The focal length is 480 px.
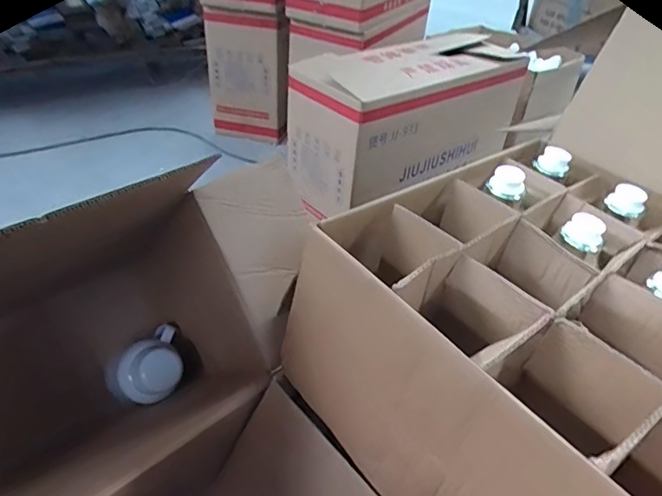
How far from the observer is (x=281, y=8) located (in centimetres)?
211.4

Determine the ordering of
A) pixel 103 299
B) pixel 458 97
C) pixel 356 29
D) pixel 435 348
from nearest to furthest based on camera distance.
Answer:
pixel 435 348, pixel 103 299, pixel 458 97, pixel 356 29

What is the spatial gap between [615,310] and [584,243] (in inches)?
4.14

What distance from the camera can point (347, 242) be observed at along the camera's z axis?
0.606 m

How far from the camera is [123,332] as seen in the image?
1.114 meters

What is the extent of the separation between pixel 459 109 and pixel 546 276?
3.470ft

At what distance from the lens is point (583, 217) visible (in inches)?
23.85

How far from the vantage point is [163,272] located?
1014 millimetres

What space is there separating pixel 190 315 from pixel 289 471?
2.153 feet

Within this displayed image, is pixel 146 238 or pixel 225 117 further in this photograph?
pixel 225 117

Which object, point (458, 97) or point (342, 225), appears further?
point (458, 97)

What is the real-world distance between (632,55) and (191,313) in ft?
3.286

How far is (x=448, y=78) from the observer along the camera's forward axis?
1441 mm

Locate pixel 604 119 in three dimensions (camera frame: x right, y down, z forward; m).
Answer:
(0.421, -0.198, 0.746)

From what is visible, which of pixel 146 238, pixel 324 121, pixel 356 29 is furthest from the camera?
pixel 356 29

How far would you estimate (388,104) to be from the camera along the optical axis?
1315mm

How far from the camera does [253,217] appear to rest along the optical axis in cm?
72.2

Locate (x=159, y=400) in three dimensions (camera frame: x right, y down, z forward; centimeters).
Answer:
(-33.3, 29.6, 94.3)

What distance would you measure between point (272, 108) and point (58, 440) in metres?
1.799

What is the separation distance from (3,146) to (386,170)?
1.642 meters

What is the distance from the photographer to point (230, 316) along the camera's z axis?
121.8 cm

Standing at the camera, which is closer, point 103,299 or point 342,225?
point 342,225

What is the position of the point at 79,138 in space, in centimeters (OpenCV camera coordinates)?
(-114.0, -49.7, 219.5)
